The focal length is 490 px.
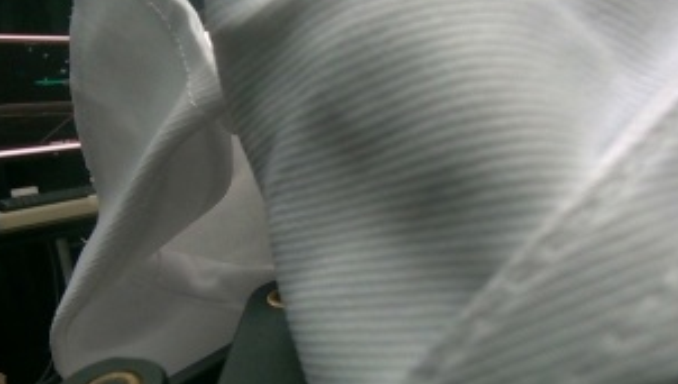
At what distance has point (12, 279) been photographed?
1.436 metres

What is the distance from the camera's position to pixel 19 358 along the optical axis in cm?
142.8

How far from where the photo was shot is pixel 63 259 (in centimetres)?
150.0

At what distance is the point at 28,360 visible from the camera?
4.737 feet

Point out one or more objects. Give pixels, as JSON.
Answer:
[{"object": "cloth", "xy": [508, 189]}]

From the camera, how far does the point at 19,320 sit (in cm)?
143.8
